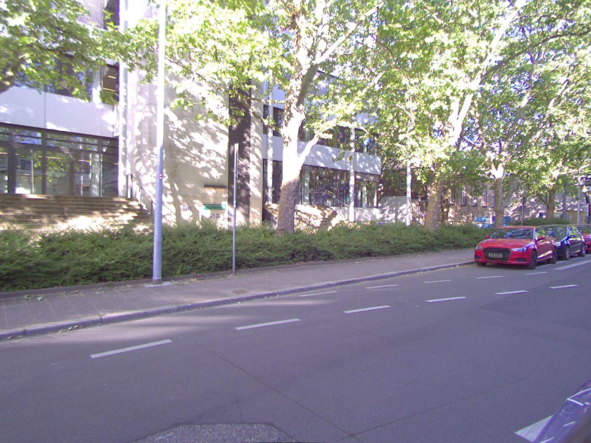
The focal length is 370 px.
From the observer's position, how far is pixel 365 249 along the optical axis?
43.1 ft

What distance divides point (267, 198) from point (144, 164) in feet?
23.7

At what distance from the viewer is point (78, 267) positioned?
7164 millimetres

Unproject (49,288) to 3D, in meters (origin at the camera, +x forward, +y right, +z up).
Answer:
(6.73, -4.61, -1.20)

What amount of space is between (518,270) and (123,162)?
15.7 meters

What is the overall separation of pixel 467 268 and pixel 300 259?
5.37 m

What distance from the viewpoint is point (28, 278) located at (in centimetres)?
662

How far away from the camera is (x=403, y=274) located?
10718mm

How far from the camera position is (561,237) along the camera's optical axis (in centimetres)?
1565

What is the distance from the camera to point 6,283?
6.45 meters

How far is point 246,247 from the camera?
1019cm

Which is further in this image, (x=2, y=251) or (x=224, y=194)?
(x=224, y=194)

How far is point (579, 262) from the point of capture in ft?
45.8

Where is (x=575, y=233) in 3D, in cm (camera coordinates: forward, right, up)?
(1590, 1182, -46)

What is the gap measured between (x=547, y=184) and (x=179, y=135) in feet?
87.5

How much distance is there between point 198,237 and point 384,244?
7.35 m

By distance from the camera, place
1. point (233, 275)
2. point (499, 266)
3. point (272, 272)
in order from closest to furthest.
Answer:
point (233, 275) → point (272, 272) → point (499, 266)

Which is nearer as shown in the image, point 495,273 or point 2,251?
point 2,251

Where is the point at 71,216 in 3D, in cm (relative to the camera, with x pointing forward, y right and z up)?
(1312, -817, 19)

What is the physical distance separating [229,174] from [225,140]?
1.69 m

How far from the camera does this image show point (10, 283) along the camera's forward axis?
6.50 metres

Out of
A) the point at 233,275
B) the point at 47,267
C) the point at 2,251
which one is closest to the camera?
the point at 2,251

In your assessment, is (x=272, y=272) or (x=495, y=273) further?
(x=495, y=273)
